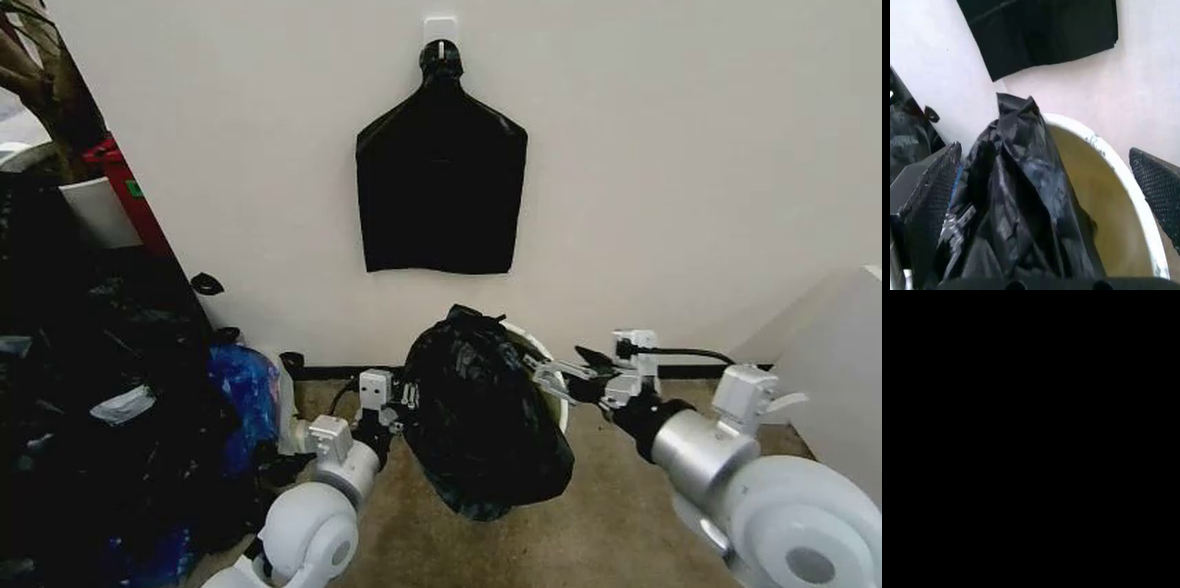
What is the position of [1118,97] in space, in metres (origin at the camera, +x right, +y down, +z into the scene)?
(0.197, -0.085, 0.483)

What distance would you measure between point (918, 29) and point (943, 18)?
10.2 cm

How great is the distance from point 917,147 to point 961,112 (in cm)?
19.6

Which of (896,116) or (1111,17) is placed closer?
(1111,17)

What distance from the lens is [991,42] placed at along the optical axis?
0.46m

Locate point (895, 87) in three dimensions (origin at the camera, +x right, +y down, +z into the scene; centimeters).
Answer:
(-69.7, -21.6, 91.2)

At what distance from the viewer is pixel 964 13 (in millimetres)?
430

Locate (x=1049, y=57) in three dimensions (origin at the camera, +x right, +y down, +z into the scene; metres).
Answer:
(0.031, -0.147, 0.444)

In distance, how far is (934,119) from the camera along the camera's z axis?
0.77 m

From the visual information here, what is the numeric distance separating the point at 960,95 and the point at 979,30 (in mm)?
242

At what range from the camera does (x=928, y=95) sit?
0.69 meters

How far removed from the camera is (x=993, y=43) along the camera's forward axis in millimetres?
460

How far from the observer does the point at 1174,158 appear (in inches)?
21.25

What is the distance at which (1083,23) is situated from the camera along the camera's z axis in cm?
38.0

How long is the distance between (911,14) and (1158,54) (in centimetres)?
60.6

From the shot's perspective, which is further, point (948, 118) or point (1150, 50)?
point (948, 118)

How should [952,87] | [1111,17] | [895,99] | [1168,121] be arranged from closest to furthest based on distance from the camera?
[1111,17], [1168,121], [952,87], [895,99]

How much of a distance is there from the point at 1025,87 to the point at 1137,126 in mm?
302

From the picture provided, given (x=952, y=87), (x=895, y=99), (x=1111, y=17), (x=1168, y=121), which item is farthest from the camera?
(x=895, y=99)

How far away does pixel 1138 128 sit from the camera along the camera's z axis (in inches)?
20.35

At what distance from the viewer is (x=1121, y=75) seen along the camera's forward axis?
1.477ft

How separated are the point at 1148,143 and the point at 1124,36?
0.785ft

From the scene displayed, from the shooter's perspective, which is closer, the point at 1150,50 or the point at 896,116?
the point at 1150,50
